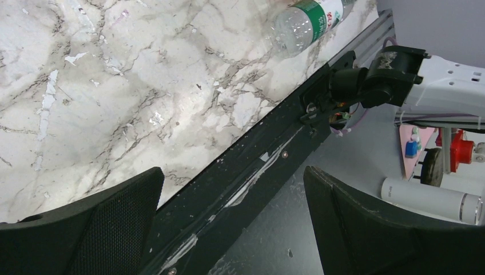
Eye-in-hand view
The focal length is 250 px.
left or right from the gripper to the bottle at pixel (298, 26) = right
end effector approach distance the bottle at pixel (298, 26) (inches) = 9.5
